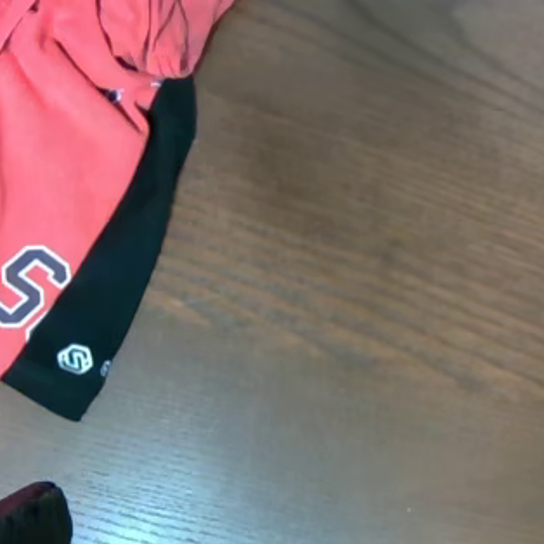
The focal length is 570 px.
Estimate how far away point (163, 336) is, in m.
0.341
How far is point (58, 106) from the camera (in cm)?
31.6
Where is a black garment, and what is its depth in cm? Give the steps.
Pixel: (59, 369)
Opposite edges: (41, 402), (195, 120)
Size in the image = √((195 − 41)² + (402 − 120)²) = 321 px
True size ≈ 19.1 cm
Depth = focal length × true size ÷ size in the image = 570 × 19.1 ÷ 321 = 33.9 cm
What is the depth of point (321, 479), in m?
0.351
